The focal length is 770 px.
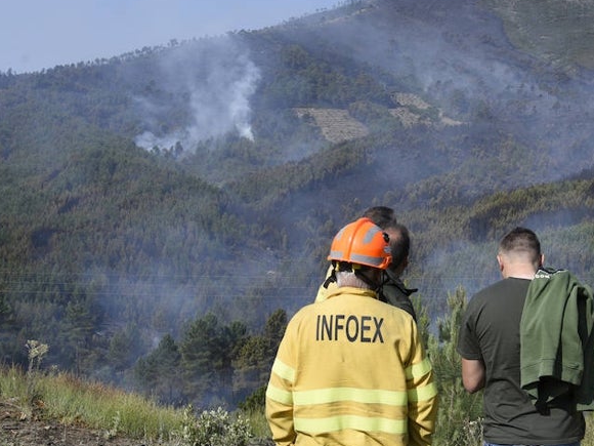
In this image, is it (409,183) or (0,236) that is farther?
(409,183)

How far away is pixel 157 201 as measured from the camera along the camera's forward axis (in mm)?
46044

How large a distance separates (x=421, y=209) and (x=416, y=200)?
2.35 meters

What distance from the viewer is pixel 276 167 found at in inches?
2158

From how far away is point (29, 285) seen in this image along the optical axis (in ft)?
105

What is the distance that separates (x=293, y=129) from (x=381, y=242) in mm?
60514

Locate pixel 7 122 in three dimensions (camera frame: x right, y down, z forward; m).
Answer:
(-20.96, -7.28, 59.01)

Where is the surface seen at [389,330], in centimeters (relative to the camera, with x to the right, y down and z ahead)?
(35, 41, 286)

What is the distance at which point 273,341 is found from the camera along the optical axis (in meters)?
22.5

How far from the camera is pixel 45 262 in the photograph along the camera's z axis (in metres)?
37.2

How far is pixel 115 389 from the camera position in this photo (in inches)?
377

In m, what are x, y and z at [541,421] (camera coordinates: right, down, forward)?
(0.95, 0.77, 2.86)

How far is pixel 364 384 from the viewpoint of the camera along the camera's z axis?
9.36 feet

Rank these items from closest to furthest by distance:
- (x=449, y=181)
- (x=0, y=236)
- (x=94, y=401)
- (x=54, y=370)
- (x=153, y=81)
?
1. (x=94, y=401)
2. (x=54, y=370)
3. (x=0, y=236)
4. (x=449, y=181)
5. (x=153, y=81)

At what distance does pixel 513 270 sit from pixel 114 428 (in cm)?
452

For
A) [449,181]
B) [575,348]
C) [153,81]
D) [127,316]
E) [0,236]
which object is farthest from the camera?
[153,81]

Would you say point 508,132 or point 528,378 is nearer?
point 528,378

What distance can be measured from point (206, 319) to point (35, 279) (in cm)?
1316

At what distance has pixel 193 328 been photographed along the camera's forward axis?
21976 millimetres

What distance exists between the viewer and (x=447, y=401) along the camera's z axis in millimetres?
6241

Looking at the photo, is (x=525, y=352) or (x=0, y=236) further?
(x=0, y=236)

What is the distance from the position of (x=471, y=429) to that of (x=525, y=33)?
76652mm

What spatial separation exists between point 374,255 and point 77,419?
4.76 m
